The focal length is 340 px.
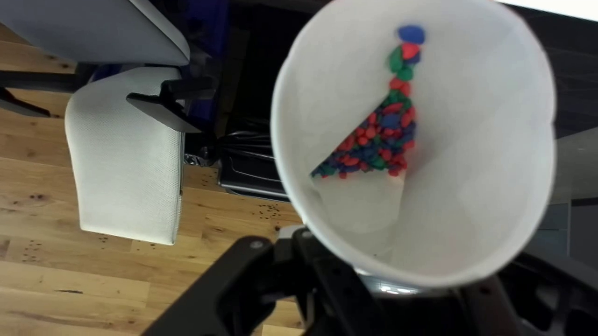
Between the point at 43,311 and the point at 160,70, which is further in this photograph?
the point at 43,311

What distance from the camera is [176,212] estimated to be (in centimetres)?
104.5

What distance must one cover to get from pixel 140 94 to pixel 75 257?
1.076m

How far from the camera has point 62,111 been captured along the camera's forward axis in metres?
1.517

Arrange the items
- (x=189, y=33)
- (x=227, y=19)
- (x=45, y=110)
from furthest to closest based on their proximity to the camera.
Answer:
(x=227, y=19) → (x=45, y=110) → (x=189, y=33)

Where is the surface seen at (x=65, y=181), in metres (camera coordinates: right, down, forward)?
(-1.035, 0.049, 1.504)

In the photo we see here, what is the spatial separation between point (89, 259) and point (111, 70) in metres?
0.822

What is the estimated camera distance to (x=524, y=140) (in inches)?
4.23

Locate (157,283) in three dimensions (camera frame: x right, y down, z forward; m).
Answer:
(-0.620, 0.485, 1.477)

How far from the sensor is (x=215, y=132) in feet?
4.640

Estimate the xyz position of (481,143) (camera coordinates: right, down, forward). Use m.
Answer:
(0.065, -0.010, 0.123)

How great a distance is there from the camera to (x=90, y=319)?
4.701 feet

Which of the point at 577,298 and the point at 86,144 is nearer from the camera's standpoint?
the point at 577,298

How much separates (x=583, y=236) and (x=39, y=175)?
2354 millimetres

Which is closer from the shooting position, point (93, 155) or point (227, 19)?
point (93, 155)

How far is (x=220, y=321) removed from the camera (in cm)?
8.1

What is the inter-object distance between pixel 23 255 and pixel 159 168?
94.0 cm

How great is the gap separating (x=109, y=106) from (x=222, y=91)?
545 mm

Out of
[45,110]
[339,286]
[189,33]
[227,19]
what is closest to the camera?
[339,286]

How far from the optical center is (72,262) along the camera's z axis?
1.458 m

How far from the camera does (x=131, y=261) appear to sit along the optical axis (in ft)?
4.855

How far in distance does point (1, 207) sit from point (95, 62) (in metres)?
0.909

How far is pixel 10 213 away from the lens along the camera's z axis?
1.466 metres
